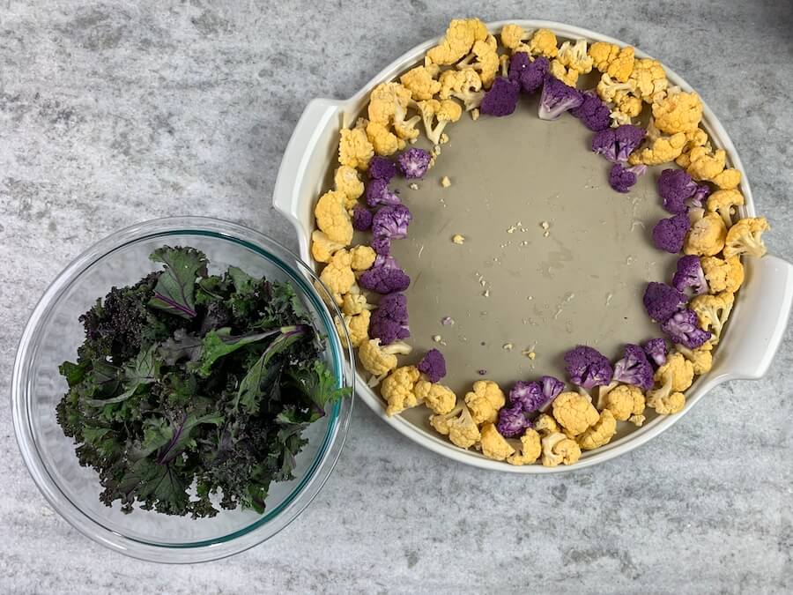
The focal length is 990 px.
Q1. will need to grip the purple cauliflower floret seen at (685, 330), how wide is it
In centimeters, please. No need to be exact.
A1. 3cm

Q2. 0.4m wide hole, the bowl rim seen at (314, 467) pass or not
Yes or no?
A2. yes

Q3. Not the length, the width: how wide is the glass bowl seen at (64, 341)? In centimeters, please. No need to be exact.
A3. 22cm

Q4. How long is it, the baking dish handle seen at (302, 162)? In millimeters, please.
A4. 88mm

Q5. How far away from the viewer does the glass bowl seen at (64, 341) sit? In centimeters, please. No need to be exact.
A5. 66cm

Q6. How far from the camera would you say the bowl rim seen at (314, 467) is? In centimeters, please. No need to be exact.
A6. 65cm

